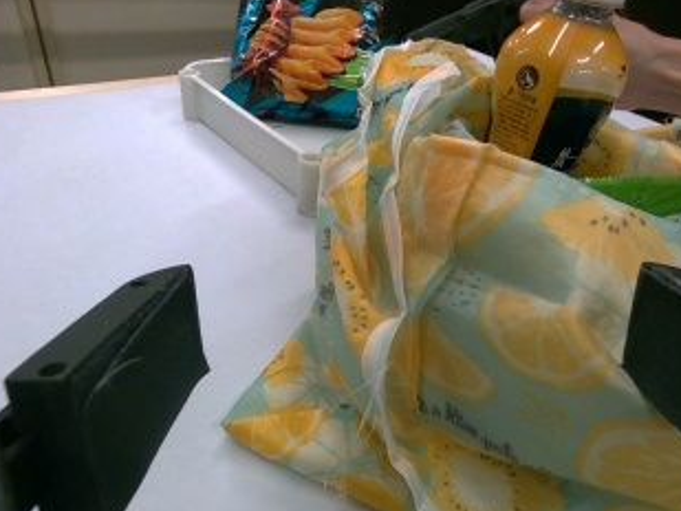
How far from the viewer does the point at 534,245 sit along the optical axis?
11.1 cm

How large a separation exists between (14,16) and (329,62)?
4.084 ft

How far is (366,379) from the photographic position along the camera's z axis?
129 millimetres

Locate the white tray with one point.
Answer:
[252,133]

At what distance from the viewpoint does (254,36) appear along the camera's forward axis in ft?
1.230

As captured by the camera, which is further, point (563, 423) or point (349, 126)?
point (349, 126)

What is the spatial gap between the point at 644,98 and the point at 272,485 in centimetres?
39.2

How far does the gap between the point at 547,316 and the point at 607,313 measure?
0.012m

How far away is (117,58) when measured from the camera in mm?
1413

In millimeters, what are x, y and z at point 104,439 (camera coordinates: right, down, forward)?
(-31, 24, 65)

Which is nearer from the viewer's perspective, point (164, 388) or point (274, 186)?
point (164, 388)

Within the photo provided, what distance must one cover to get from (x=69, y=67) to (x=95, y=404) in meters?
1.577

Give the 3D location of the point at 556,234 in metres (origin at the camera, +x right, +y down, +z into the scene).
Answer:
(0.051, -0.005, 0.109)

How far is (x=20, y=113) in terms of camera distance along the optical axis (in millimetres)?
371

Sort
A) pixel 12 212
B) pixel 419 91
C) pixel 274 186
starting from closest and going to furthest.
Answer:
pixel 419 91 < pixel 12 212 < pixel 274 186

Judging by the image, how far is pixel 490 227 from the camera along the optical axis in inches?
4.50

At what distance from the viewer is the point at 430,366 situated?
12.9 centimetres

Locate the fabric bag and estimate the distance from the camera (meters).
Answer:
(516,320), 0.112 meters

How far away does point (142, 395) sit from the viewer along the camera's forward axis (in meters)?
0.074
